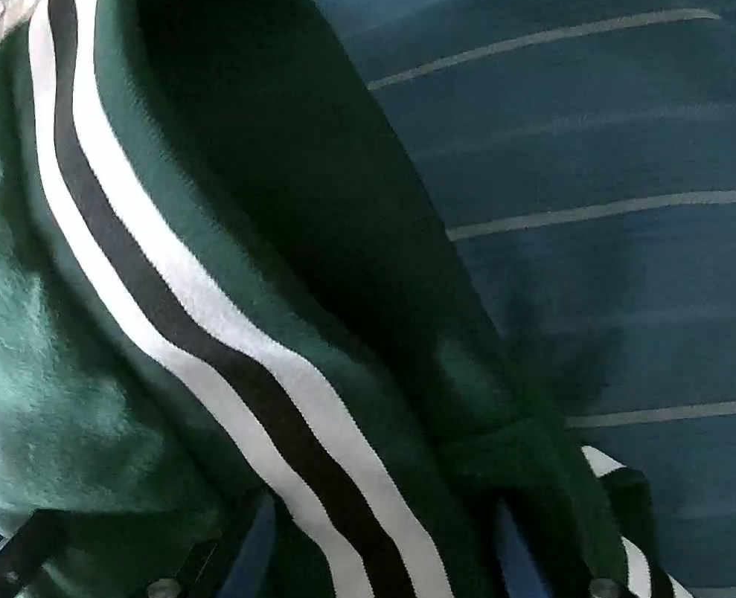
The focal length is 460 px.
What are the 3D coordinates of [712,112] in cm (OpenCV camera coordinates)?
(11.9, -7.3, 11.9)

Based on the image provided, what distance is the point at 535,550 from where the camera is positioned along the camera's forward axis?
7.6 cm

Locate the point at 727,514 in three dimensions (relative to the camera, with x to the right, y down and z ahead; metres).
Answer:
(0.133, 0.072, 0.115)

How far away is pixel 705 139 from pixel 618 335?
0.261ft

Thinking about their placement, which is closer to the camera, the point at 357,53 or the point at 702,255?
the point at 702,255

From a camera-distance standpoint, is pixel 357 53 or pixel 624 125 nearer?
pixel 624 125

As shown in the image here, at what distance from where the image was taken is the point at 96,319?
0.11m

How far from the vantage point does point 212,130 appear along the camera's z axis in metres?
0.10

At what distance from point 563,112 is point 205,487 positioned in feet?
0.56

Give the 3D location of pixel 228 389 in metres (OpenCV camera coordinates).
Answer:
(-0.034, 0.021, 0.106)

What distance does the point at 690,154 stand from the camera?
12.3 centimetres

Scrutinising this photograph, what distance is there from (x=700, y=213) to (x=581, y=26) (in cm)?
8.3

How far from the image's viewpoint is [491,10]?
15.4cm

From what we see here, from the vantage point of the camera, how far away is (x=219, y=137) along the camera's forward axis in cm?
10.5

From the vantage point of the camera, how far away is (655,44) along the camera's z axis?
0.417ft

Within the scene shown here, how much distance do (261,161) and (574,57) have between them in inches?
4.79

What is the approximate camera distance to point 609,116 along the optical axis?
0.448 ft

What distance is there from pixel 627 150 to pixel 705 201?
32 millimetres

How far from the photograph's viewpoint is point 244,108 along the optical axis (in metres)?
0.10

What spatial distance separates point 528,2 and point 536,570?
190 mm
